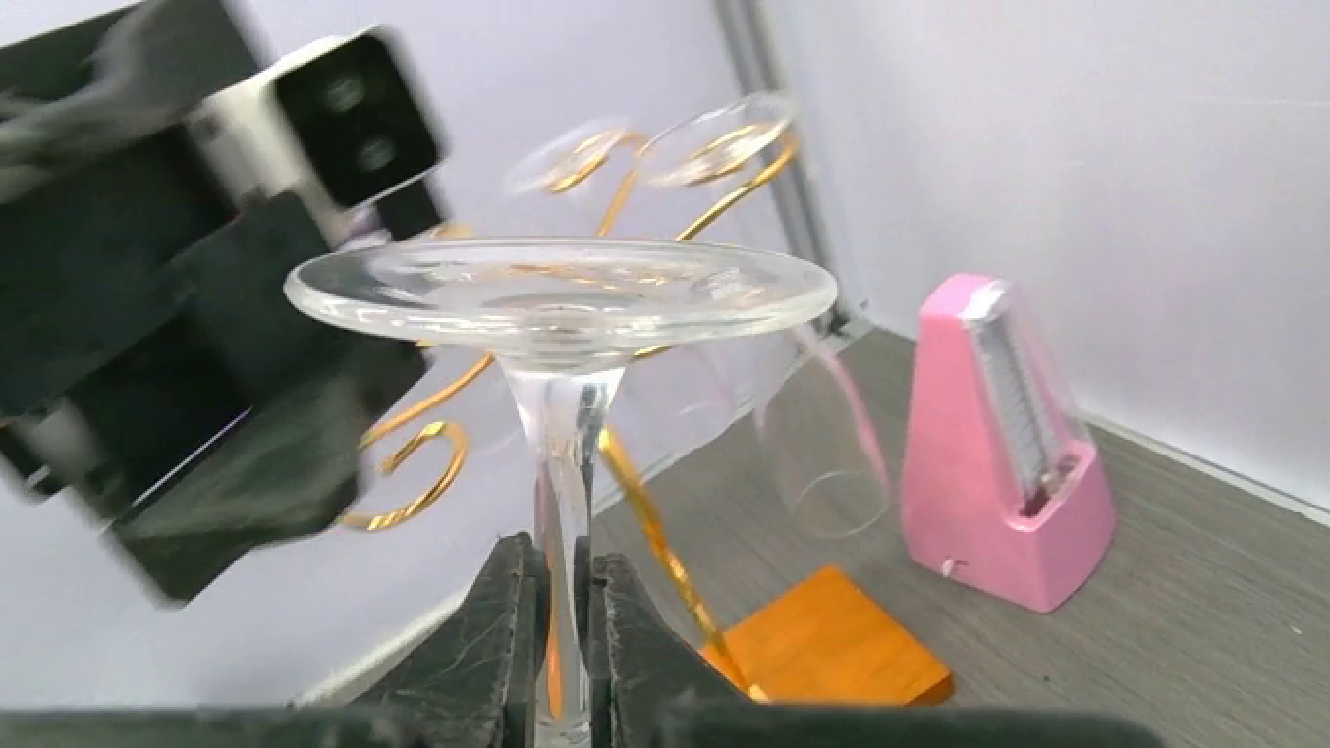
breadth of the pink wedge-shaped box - 0.12 metres
